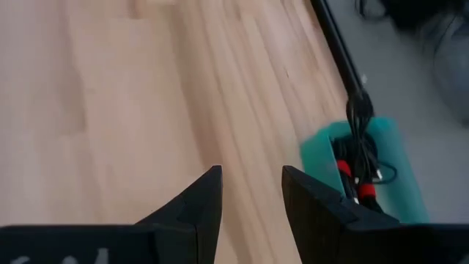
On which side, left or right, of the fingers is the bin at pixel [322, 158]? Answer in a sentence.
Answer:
To center on the bin at pixel [322, 158], the arm must translate right.
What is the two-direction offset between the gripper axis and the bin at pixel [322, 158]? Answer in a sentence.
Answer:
It's 0.103 m right and 0.084 m down in the gripper's frame.
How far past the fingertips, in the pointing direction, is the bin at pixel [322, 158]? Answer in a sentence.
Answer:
The axial distance from the jaws to the bin at pixel [322, 158] is 0.183 m.
